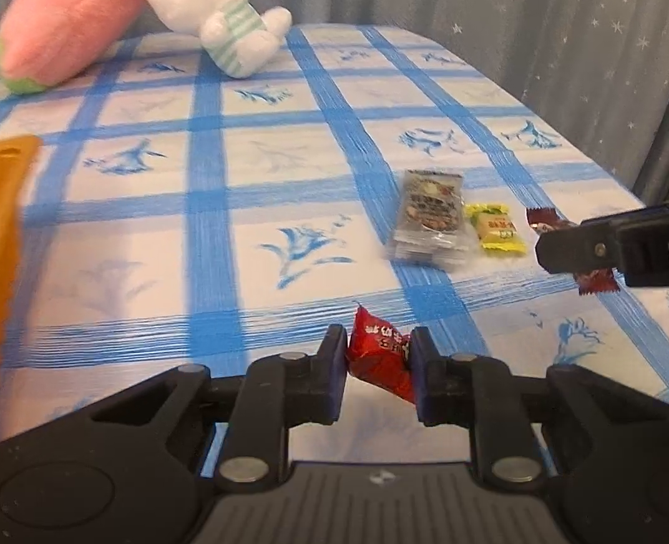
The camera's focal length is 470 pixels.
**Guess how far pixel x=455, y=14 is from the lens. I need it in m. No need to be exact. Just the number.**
0.72

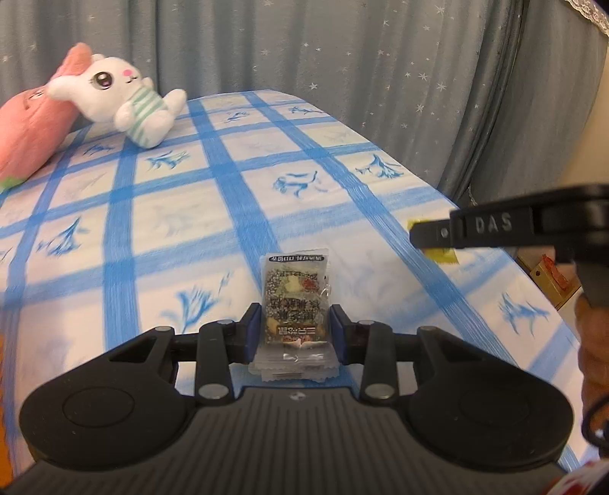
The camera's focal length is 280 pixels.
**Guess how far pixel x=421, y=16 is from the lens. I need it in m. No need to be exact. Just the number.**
0.62

